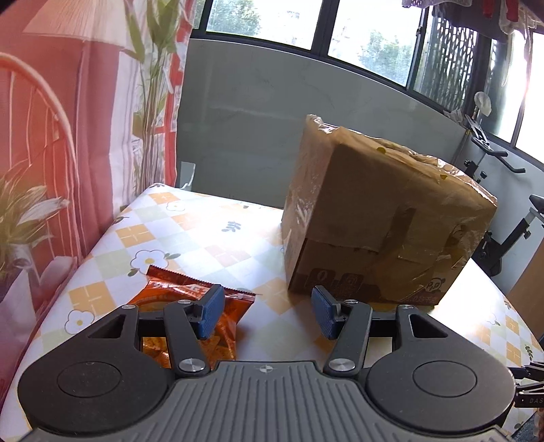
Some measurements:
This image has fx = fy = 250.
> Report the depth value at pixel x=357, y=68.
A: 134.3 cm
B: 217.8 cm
A
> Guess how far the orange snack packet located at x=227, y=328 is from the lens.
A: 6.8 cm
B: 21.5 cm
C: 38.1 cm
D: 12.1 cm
B
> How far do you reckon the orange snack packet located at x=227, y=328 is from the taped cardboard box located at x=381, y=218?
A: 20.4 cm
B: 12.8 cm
A
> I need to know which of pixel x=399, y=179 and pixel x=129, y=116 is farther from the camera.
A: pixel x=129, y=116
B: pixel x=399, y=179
A
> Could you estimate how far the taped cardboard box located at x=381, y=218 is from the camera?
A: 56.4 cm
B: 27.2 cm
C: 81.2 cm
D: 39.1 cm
B
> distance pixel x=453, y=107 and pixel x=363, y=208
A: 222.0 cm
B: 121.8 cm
A
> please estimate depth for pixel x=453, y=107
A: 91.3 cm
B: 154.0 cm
B
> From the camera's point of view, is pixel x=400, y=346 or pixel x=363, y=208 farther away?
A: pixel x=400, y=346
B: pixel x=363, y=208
B
